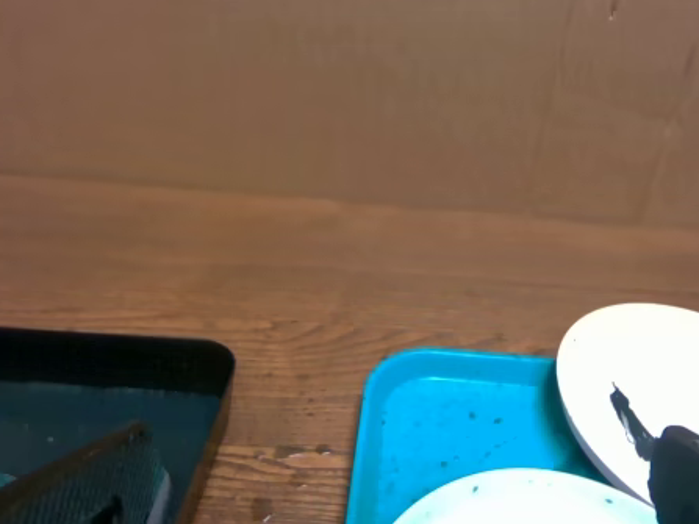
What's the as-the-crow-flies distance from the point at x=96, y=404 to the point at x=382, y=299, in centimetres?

22.3 cm

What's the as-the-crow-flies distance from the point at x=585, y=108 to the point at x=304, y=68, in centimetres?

31.6 cm

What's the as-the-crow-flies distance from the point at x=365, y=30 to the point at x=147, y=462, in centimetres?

52.5 cm

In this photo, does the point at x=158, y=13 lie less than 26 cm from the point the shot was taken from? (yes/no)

No

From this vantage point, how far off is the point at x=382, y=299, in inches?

17.3 in

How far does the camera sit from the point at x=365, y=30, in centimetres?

53.7 cm

